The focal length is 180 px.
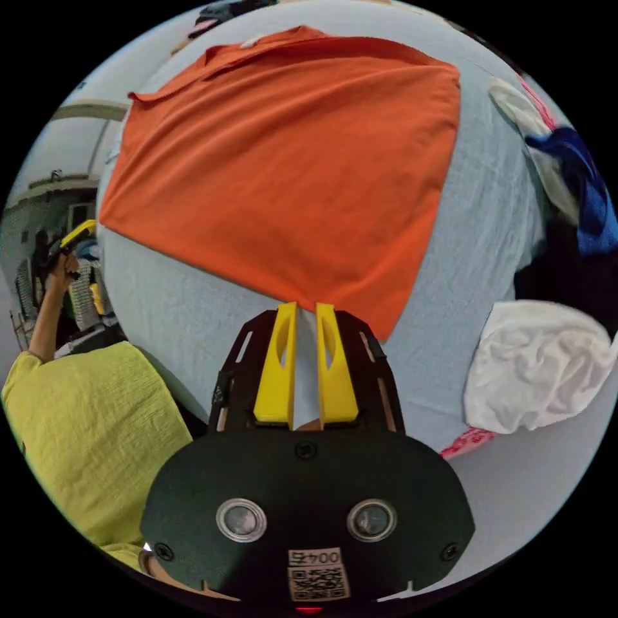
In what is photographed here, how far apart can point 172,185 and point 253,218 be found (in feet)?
0.616

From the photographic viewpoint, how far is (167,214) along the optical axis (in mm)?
219

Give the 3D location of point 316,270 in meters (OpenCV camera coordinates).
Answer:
(0.008, -0.051, 0.201)

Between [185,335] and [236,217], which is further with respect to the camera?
[185,335]

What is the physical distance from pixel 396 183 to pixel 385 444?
215mm

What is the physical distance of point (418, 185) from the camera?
0.461ft

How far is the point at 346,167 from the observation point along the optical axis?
0.498 feet

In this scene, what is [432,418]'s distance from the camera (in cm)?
24.6

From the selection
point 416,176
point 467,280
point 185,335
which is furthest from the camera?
point 185,335

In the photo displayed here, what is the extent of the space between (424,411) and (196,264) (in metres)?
0.445

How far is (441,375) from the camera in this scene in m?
0.217

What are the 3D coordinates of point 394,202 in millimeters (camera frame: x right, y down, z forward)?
(89, -117, 154)

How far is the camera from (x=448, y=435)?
25.3 cm

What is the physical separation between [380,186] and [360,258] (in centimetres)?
8.3

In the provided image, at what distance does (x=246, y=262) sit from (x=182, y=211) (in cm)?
15.1

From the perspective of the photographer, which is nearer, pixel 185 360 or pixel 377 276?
pixel 377 276

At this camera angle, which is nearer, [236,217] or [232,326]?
[236,217]

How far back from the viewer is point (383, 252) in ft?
0.580

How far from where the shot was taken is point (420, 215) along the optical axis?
0.153 meters

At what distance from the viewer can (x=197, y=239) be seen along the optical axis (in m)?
0.224

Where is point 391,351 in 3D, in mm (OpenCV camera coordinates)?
(110, 49, 222)

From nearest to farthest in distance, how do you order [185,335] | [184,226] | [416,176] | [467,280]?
[416,176] < [467,280] < [184,226] < [185,335]

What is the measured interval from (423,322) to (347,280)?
11.3 centimetres
